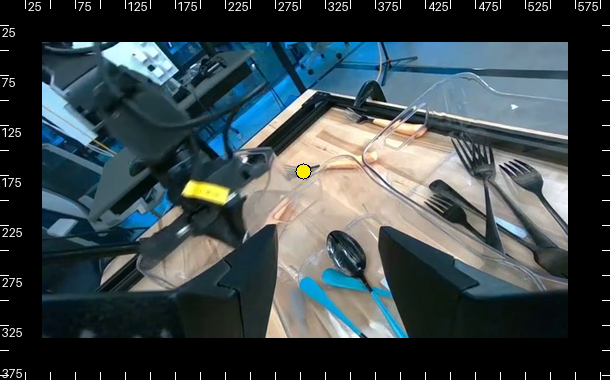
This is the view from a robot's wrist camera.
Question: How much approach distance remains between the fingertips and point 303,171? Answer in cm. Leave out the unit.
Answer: 42.6

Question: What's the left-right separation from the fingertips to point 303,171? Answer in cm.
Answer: left 2.5

